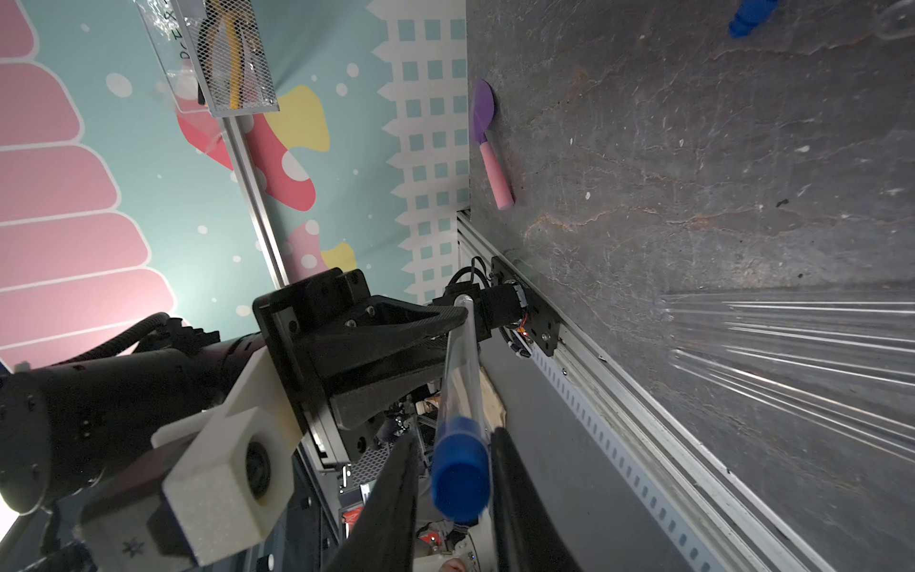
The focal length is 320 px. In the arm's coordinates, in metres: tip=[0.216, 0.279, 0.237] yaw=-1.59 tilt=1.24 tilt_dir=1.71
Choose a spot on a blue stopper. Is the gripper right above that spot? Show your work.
Blue stopper: at (459, 457)
Spot straight below the gripper: (902, 295)
Offset right in the picture ~ 0.010 m, ignoring height (the point only appears left of the landing spot because of the viewpoint)
Offset up in the picture ~ 0.020 m, ignoring height (the point only appears below the landing spot because of the viewpoint)
Picture right, in the arm's axes = (cos(yaw), sin(yaw)) = (cos(-1.59), sin(-1.59)) = (-0.019, -1.000)
Picture up, in the arm's axes = (-sin(yaw), cos(yaw)) = (1.000, -0.019)
Move = offset right * picture right + offset up * picture up = 0.010 * (-0.019, -1.000) + 0.020 * (1.000, -0.019) = (0.020, -0.010) m
Target = tip + move = (0.216, 0.279) + (0.020, -0.010) = (0.236, 0.269) m
Distance to move = sqrt(0.020**2 + (-0.010)**2) = 0.022 m
Lined up (within 0.02 m)? 0.022 >= 0.02, so no
